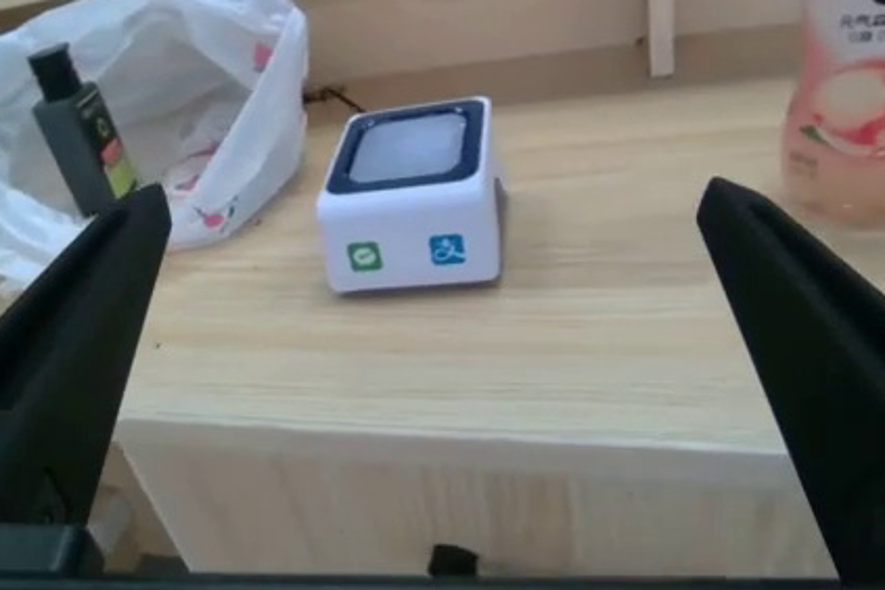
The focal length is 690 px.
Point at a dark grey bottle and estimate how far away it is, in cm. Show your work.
Position in the image: (78, 128)
Endpoints: (46, 143), (109, 114)
Span in the image = sqrt((109 - 46)**2 + (143 - 114)**2) = 69 px
Real span ~ 5.7 cm
Depth = focal length * real span / span in the image = 690 * 5.7 / 69 = 57.0 cm
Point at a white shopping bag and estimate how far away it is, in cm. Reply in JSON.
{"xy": [193, 97], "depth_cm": 70.9}
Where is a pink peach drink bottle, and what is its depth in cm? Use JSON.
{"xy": [879, 34], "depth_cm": 29.7}
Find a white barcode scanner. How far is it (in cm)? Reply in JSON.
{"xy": [415, 197], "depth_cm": 35.5}
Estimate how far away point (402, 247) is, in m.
0.366
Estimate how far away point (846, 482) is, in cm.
8.2
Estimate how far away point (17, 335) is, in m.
0.086
